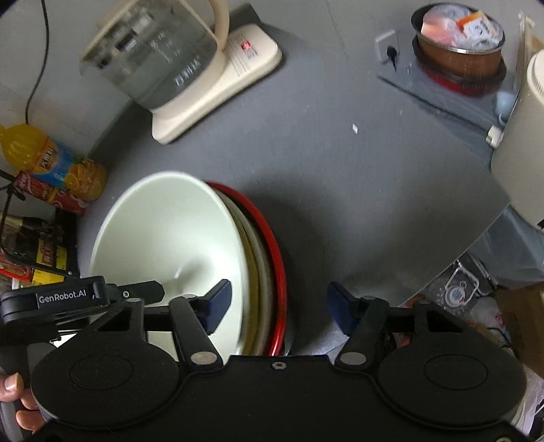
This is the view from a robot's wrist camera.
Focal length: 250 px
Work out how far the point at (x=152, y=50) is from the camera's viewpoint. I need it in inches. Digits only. 8.3
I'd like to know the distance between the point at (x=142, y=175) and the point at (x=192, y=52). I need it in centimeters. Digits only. 20.6
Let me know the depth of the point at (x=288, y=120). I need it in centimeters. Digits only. 26.0
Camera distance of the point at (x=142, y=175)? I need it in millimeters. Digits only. 355
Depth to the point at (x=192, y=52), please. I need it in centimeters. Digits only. 24.3
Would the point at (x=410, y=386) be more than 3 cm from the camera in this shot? yep
